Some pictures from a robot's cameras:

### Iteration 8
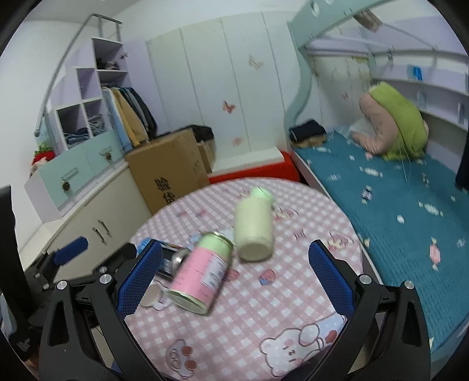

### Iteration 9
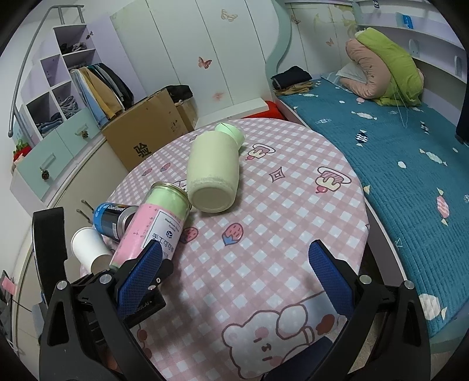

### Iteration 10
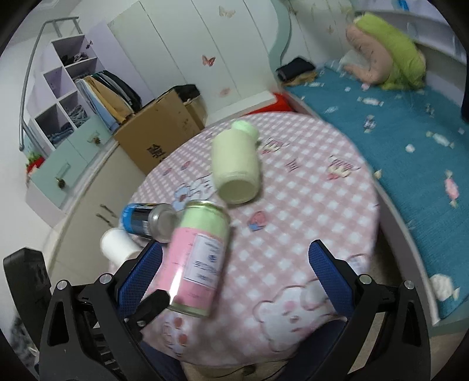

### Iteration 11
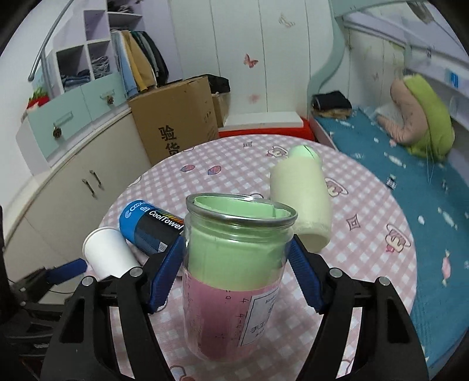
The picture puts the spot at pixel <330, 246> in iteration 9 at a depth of 6.4 inches.
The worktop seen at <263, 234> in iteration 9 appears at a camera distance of 8.0 inches.
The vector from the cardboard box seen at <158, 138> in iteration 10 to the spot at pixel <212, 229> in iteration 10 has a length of 40.7 inches.
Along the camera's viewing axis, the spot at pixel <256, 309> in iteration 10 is 6.5 inches out.
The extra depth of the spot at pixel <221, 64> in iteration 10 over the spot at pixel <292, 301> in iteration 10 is 46.6 inches.
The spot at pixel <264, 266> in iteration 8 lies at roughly 11.8 inches from the camera.
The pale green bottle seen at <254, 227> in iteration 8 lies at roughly 11.7 inches from the camera.
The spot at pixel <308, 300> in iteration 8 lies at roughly 8.5 inches from the camera.
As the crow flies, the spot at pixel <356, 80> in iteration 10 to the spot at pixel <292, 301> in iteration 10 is 61.0 inches.
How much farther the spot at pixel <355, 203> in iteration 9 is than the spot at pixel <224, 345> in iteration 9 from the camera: 2.3 inches.
